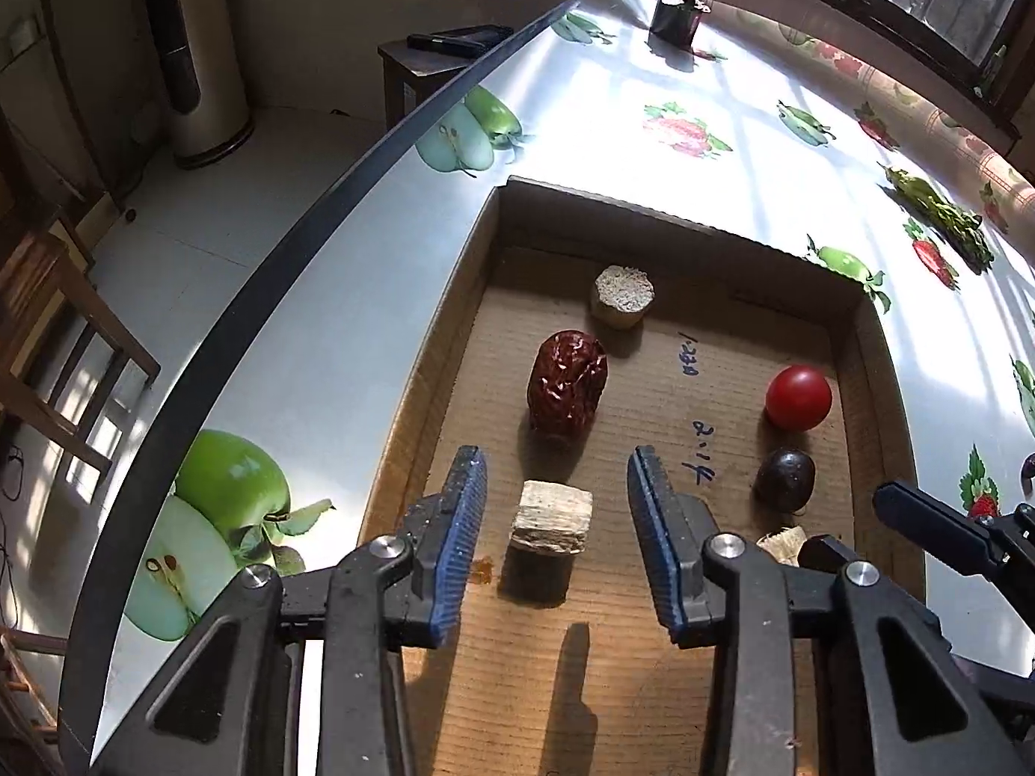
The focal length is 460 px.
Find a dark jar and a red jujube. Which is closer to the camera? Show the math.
Dark jar: pixel (678, 14), depth ~ 42.1 cm
Red jujube: pixel (566, 384), depth ~ 15.9 cm
Comparison: 15.9 < 42.1
Answer: red jujube
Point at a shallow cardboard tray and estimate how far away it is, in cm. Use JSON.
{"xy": [879, 358], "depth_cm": 18.7}
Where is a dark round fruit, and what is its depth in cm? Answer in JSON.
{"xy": [785, 479], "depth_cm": 15.7}
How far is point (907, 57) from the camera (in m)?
0.773
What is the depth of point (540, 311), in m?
0.203
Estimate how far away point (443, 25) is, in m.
1.086
